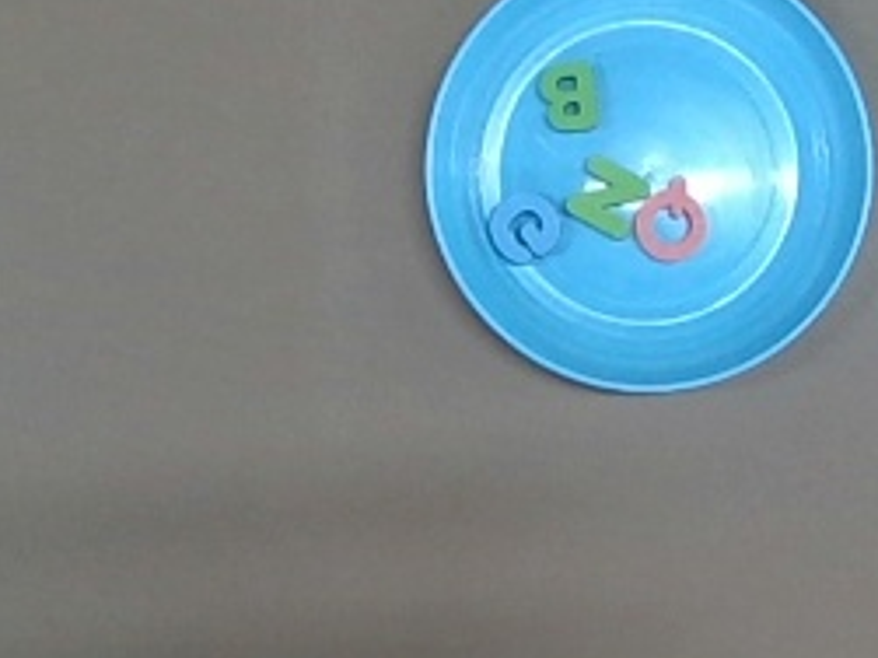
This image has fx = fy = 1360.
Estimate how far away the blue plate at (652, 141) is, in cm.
60.3
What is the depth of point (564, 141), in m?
0.617
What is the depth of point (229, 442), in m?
0.627
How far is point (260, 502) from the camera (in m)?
0.628
